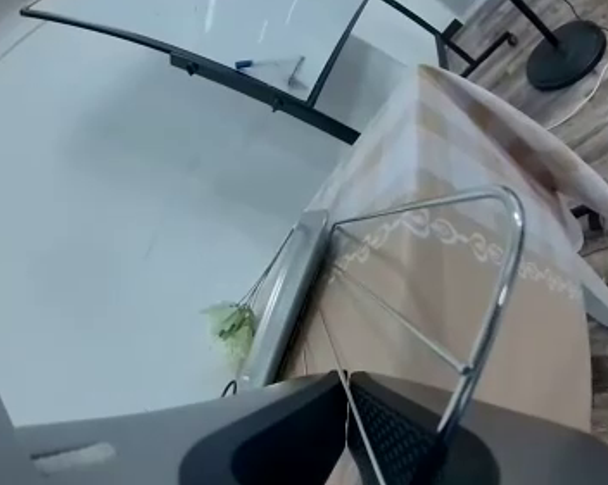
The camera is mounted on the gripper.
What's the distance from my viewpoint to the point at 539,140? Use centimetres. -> 17.6
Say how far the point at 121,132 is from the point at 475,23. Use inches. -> 92.4
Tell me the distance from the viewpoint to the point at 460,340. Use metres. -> 0.106
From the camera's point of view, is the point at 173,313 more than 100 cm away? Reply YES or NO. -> NO
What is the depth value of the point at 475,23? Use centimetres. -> 136.5
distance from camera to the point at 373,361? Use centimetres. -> 10.9
